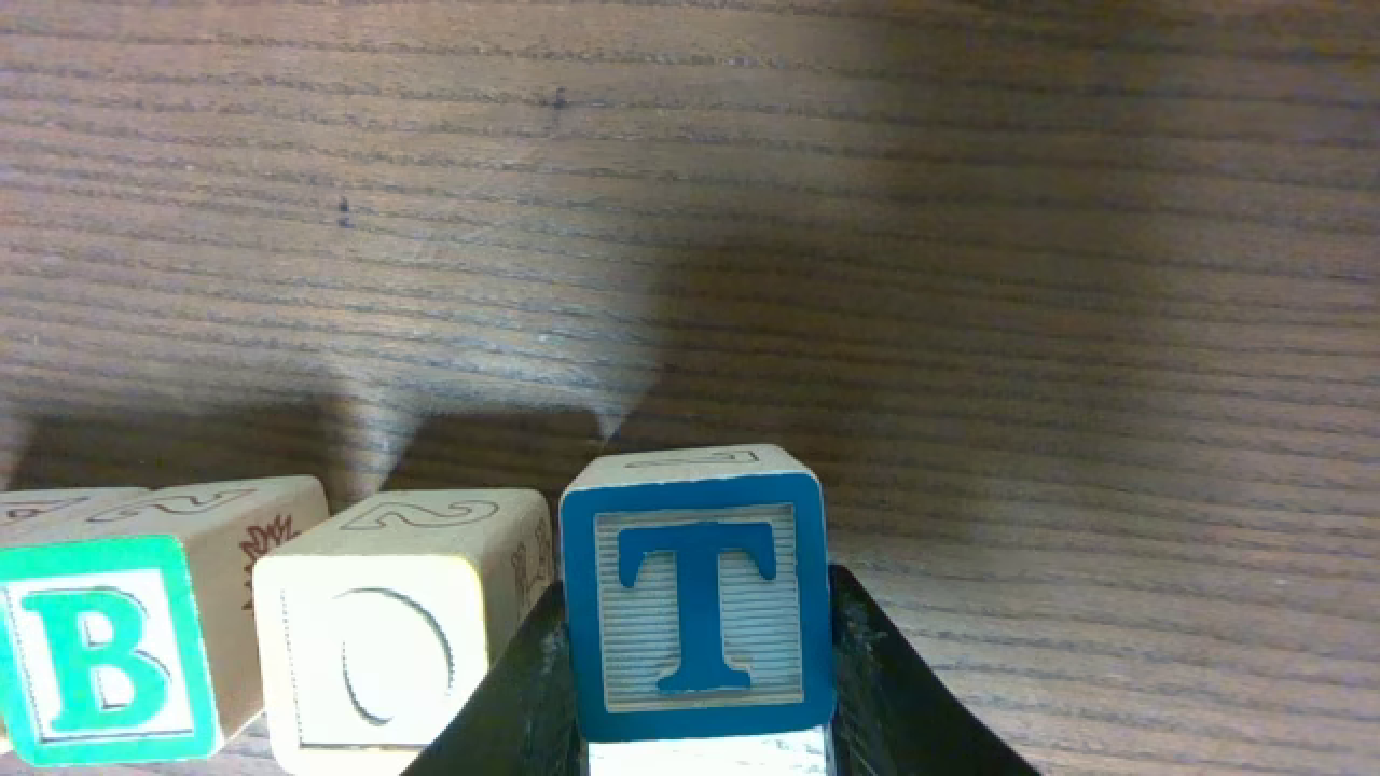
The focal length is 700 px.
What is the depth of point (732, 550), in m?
0.08
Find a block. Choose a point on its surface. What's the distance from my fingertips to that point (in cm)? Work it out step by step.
Where the fingertips would meet: pixel (681, 641), depth ≈ 9.5 cm
Block: pixel (693, 524), depth ≈ 8.3 cm
Ahead = object depth - fingertip depth = 8.3 - 9.5 = -1.2 cm
Right of the fingertips ≈ 0.1 cm
Down from the fingertips ≈ -1.8 cm
Total distance = √(ahead² + right² + down²) = √((-1.2)² + 0.1² + (-1.8)²) = 2.2 cm
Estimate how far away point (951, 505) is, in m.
0.11
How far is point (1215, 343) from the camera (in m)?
0.10
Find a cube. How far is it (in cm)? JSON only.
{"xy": [126, 602], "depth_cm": 8.8}
